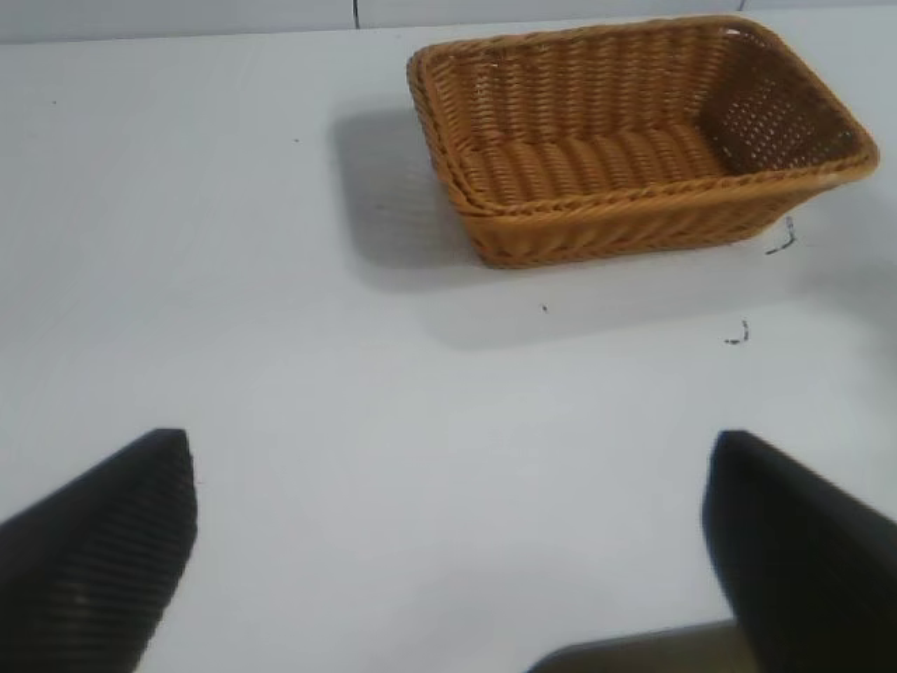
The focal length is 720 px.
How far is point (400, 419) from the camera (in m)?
0.39
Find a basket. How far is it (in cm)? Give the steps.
Position in the image: (631, 226)
Edge pixels: (432, 161), (851, 112)
Apparent size = sqrt((851 - 432)**2 + (161 - 112)**2) = 422 px
Physical size ~ 25.6 cm
Depth = focal length * physical size / apparent size = 720 * 25.6 / 422 = 43.7 cm
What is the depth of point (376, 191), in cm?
50.5
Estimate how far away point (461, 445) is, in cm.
38.3
